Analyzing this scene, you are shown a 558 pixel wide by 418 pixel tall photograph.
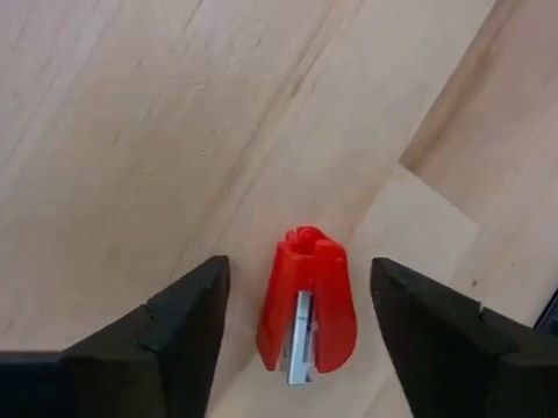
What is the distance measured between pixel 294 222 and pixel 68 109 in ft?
0.220

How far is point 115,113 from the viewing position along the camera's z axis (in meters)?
0.092

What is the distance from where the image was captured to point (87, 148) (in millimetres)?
92

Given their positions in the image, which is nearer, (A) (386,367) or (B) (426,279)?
(B) (426,279)

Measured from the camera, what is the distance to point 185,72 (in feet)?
0.312

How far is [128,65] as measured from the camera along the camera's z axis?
91mm

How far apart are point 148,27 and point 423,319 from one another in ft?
0.299

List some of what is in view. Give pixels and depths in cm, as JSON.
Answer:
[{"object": "red stapler remover", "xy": [305, 304], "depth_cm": 11.0}]

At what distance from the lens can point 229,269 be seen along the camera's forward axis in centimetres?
10.9

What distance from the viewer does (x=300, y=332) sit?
0.113 metres

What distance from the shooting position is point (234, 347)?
0.119 meters

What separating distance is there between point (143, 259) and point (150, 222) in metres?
0.011

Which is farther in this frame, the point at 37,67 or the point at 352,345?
the point at 352,345

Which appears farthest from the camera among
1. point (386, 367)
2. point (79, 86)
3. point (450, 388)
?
point (386, 367)

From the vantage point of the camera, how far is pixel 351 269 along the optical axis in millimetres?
122

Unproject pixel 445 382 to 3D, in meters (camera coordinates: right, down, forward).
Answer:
(0.030, 0.032, 0.069)

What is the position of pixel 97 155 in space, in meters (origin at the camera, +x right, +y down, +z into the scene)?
(-0.046, -0.014, 0.093)

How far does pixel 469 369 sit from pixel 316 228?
60mm
